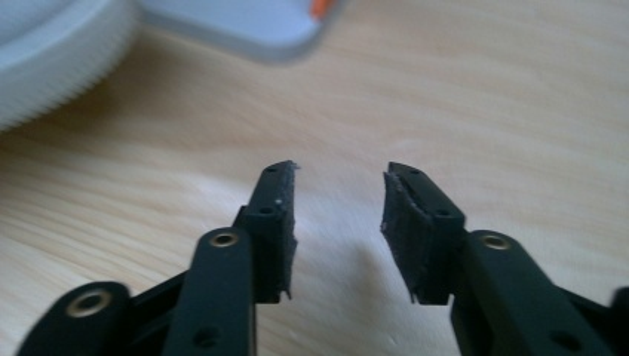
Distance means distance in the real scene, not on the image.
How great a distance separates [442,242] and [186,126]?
0.126 m

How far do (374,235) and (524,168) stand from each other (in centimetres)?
7.7

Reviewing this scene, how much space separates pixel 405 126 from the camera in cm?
15.5

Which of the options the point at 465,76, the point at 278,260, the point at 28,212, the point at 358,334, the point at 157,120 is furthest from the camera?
the point at 465,76

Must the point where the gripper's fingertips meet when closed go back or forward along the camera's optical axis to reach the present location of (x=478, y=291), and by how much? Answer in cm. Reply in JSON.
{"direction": "back", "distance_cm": 5.2}

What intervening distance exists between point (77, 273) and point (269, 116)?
99mm

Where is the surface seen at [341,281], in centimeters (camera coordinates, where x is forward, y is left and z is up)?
(11.6, -1.0, -3.7)

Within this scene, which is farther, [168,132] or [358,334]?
[168,132]

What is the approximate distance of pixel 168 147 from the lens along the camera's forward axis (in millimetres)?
146

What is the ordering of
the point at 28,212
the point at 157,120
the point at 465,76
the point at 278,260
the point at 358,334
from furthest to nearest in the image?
the point at 465,76 > the point at 157,120 > the point at 28,212 > the point at 358,334 > the point at 278,260

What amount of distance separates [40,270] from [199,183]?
63mm

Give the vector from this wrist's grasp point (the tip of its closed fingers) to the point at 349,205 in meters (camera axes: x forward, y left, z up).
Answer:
(0.020, -0.006, -0.005)

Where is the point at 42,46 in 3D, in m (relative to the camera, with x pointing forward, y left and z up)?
(0.105, 0.089, 0.043)

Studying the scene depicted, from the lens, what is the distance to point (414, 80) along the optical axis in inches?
6.75

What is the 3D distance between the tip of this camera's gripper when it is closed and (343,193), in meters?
0.023

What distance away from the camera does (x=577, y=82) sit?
0.569 ft

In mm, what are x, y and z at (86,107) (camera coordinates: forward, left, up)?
(157, 112, 34)

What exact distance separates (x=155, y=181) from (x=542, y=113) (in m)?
0.187

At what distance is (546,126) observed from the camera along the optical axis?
15.6cm

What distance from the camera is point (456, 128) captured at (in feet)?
0.507

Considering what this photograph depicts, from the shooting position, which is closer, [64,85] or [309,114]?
[64,85]

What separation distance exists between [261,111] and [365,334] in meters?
0.107

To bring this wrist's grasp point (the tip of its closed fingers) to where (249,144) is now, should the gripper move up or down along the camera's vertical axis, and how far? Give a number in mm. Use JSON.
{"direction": "up", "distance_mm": 22}

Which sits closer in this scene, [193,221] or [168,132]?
[193,221]

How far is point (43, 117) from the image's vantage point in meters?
0.154

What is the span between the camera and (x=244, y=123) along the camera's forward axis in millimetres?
153

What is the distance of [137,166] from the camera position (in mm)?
140
